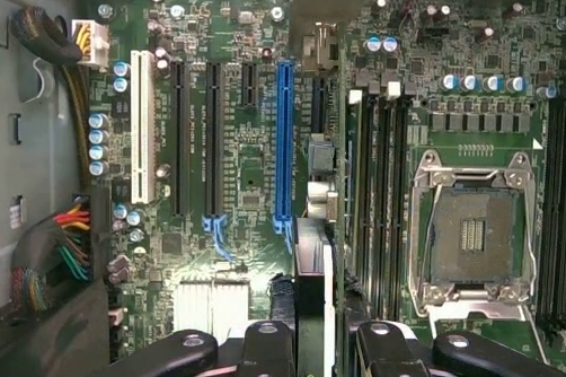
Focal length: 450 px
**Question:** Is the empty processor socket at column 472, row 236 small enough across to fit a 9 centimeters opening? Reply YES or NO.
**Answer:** YES

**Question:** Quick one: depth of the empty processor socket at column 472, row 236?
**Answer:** The depth of the empty processor socket at column 472, row 236 is 26.9 centimeters.

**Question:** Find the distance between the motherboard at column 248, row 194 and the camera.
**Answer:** The motherboard at column 248, row 194 has a depth from the camera of 26.5 centimeters.

